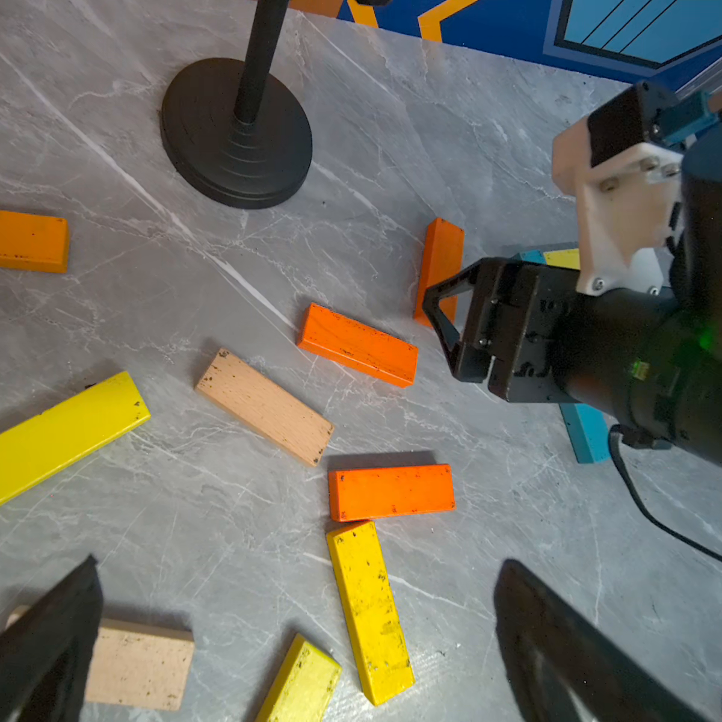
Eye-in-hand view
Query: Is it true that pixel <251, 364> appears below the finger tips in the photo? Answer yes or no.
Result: no
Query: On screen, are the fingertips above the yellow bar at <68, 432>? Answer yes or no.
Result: no
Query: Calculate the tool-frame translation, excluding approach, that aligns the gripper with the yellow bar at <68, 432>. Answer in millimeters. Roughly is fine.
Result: left by 124 millimetres and down by 44 millimetres
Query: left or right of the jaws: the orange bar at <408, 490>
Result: right
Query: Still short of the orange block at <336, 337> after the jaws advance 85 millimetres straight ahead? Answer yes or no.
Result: yes
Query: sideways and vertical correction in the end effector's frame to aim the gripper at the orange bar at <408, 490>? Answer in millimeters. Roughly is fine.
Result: right by 72 millimetres and down by 113 millimetres
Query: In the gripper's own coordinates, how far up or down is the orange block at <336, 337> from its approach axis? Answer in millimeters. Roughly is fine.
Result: down by 30 millimetres
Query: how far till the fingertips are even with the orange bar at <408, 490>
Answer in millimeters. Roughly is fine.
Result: approximately 144 millimetres
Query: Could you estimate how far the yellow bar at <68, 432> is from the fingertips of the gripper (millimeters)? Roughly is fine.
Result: approximately 173 millimetres
